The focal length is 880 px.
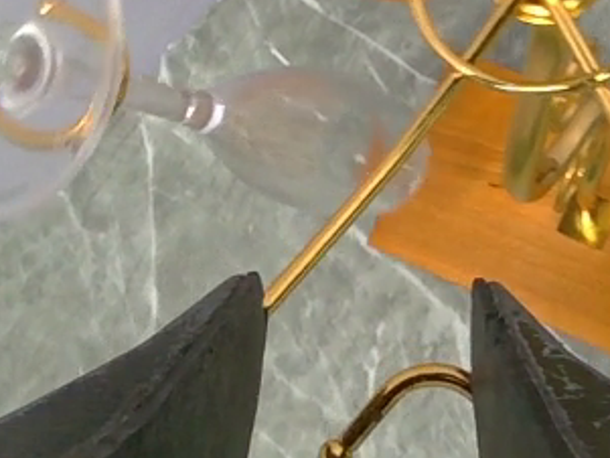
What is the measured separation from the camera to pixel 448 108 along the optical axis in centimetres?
48.6

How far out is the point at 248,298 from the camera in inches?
5.35

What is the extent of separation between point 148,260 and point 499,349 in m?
0.46

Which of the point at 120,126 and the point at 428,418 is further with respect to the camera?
the point at 120,126

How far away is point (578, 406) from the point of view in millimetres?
88

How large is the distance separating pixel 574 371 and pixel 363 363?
1.320 ft

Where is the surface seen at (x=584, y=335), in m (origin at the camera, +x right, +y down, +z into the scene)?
(0.144, 0.055, 0.440)

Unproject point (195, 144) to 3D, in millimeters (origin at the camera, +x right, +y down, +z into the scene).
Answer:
(-67, -53, 556)

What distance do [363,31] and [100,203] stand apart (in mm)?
199

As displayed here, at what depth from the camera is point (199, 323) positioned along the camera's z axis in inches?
4.74

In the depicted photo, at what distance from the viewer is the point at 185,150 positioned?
55.7cm

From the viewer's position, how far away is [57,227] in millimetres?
579

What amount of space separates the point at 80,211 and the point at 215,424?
0.48 metres

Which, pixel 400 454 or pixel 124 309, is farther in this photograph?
pixel 124 309

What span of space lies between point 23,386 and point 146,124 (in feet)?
0.59

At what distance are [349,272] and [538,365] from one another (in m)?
0.41

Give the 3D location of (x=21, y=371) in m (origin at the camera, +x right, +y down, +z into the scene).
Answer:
(-0.175, 0.089, 0.571)

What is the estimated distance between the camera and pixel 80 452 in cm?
7.9

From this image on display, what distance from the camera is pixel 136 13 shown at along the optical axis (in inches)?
21.21

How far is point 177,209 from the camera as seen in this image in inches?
21.75

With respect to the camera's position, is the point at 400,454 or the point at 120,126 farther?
the point at 120,126
